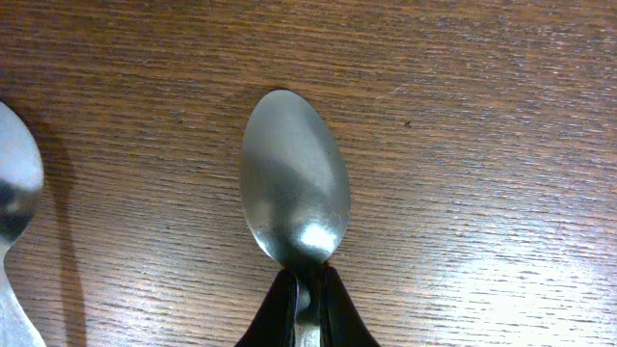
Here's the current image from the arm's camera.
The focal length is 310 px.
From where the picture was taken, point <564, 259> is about 9.5 centimeters away.
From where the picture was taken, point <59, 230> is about 9.4 centimeters away.
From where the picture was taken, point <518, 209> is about 9.1 centimeters away.
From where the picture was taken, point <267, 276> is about 9.8 centimeters away.
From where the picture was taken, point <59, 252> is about 9.6 centimeters away.
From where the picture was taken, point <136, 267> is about 9.7 centimeters away.
